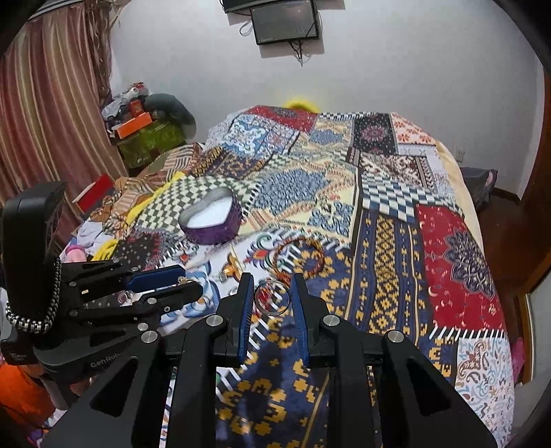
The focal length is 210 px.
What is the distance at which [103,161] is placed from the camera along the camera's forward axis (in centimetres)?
135.4

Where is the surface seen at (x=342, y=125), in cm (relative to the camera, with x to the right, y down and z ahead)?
(26.5, -36.6, 66.7)

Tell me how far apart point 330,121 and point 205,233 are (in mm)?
658

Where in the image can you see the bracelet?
(300, 256)

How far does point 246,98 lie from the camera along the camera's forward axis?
1.324 metres

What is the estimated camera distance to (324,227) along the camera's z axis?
9.48 inches

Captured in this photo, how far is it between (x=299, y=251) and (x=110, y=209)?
0.918 m

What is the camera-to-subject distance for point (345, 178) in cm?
30.7

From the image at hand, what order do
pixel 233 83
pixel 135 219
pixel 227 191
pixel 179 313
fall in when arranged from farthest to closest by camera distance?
1. pixel 233 83
2. pixel 135 219
3. pixel 227 191
4. pixel 179 313

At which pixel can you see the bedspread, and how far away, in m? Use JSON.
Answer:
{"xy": [396, 241], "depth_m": 0.223}

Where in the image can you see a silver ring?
(271,298)

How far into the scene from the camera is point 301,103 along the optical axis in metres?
1.250

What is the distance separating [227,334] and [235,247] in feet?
0.554

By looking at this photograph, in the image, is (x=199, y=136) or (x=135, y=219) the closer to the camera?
(x=135, y=219)

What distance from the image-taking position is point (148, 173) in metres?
1.051

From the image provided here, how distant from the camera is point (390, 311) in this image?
0.151m

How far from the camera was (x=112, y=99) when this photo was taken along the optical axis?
1.363 m

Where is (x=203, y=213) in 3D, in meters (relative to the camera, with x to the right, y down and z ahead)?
(-0.105, -0.024, 0.330)

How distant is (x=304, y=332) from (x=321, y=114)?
85.7 centimetres

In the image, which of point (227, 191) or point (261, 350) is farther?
point (227, 191)
